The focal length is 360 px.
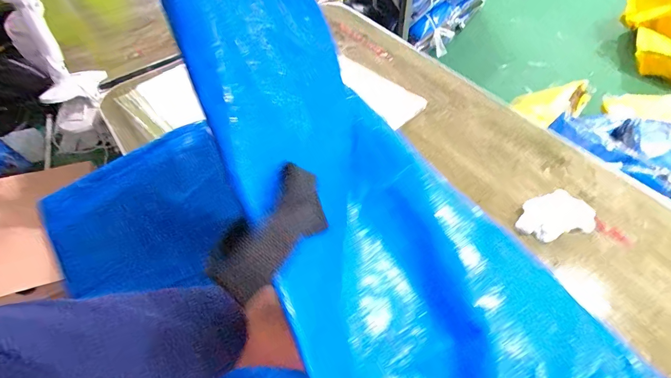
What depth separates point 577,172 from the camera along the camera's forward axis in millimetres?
558

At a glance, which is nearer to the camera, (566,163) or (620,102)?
(566,163)

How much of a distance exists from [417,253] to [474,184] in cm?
23.8

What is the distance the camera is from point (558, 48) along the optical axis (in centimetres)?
157.4

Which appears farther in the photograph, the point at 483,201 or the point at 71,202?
the point at 483,201

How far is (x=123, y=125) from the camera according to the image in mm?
752

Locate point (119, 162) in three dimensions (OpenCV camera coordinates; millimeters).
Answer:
(-279, -34, 464)

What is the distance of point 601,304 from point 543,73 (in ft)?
4.271

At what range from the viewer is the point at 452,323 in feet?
1.097

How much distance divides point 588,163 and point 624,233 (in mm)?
125

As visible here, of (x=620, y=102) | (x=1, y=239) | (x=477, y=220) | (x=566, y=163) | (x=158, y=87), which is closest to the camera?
(x=477, y=220)

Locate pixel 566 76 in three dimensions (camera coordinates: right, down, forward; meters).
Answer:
(0.928, -0.452, 1.441)

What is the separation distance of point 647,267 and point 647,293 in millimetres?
37

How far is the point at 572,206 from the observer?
0.515 meters

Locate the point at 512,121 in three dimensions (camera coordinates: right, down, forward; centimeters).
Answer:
(31.5, -12.0, 64.0)

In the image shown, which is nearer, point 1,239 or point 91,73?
point 91,73

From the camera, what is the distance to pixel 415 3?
50.41 inches

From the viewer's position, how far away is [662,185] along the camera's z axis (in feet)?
2.278

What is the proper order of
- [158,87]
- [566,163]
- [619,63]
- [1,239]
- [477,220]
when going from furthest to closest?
1. [619,63]
2. [1,239]
3. [158,87]
4. [566,163]
5. [477,220]

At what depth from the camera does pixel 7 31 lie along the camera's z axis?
107.3cm

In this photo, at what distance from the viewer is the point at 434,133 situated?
61.6 cm

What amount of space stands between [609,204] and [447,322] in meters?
0.361

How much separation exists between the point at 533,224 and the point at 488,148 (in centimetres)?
15.6
